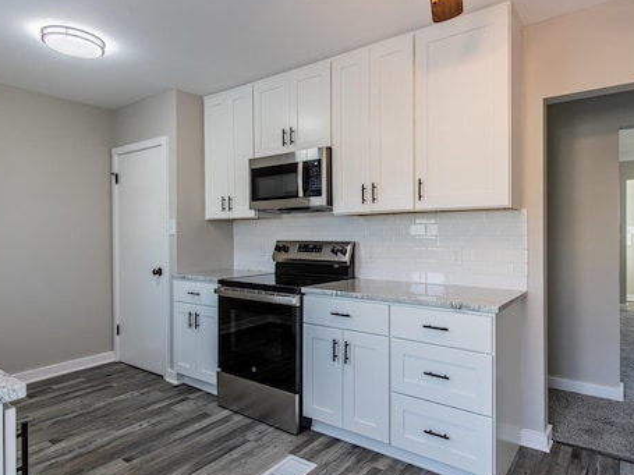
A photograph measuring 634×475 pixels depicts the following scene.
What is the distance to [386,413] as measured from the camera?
2.27 meters

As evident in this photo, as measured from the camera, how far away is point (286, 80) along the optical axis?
3.10 metres

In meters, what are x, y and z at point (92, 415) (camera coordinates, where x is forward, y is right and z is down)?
(2.96, -1.53, 1.22)

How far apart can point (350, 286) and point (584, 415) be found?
182cm

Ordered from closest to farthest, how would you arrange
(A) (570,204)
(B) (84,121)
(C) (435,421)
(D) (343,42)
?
(C) (435,421) < (D) (343,42) < (A) (570,204) < (B) (84,121)

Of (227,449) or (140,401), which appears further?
(140,401)

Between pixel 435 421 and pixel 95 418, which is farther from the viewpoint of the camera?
pixel 95 418

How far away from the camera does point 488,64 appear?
7.13ft

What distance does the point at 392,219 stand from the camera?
2922 millimetres

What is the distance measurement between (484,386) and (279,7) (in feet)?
7.25

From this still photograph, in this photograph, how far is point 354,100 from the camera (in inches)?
107

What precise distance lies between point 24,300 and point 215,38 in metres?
2.71

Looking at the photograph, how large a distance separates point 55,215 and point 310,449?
3001 mm

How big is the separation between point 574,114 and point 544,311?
65.9 inches

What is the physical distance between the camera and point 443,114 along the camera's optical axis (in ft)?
7.66

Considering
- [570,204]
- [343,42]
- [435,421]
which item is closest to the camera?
[435,421]

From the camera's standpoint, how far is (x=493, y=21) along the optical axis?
2149 mm

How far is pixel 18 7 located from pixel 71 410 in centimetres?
256

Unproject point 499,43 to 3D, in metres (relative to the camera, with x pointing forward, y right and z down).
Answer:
(2.14, 0.96, -1.02)

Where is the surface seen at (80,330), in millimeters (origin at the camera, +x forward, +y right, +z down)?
(3953, -2161, 855)

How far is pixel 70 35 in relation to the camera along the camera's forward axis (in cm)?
252

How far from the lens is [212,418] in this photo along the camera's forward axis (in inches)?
114
